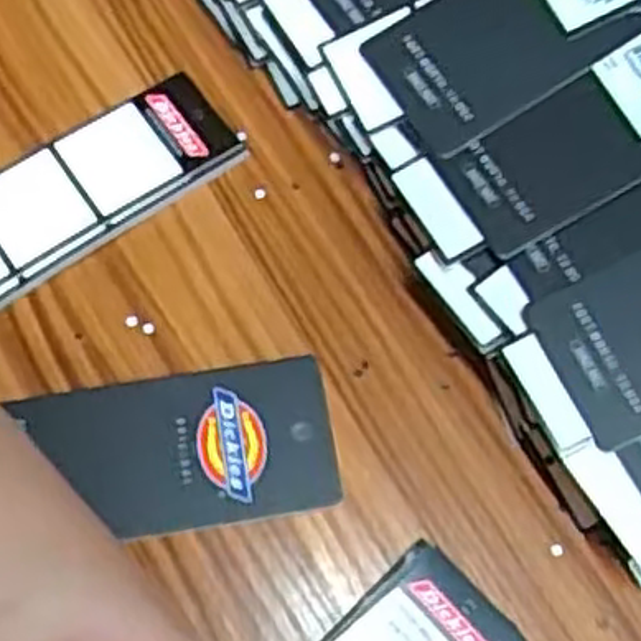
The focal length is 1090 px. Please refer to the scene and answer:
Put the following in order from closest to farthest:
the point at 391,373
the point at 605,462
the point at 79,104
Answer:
1. the point at 605,462
2. the point at 391,373
3. the point at 79,104

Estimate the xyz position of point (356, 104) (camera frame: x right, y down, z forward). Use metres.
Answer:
(0.012, -0.069, 0.353)

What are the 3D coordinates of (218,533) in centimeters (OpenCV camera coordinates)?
(-3.0, 6.3, 31.8)

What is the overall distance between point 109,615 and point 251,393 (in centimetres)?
12.6

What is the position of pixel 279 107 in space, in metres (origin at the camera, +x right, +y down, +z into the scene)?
(-0.014, -0.074, 0.383)

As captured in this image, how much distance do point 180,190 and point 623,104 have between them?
144 millimetres

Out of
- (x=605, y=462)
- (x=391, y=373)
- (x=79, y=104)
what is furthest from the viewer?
(x=79, y=104)

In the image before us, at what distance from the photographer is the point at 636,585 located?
31.2 cm

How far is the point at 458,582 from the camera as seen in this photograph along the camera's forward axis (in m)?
0.31

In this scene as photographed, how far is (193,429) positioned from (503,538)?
98 mm

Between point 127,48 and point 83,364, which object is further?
point 127,48

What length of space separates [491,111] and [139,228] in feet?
0.39

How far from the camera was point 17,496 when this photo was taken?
22.3 cm

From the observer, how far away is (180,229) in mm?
362

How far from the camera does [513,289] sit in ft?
1.06

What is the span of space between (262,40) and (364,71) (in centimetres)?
4.4

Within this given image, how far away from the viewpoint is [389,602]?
0.30 metres

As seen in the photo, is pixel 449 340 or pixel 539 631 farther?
pixel 449 340

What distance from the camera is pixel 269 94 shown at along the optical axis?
0.38 metres

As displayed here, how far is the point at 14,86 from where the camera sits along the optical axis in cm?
38.9

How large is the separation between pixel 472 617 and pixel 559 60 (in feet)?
0.57

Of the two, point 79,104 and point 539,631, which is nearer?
point 539,631

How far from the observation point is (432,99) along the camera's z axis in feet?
1.14
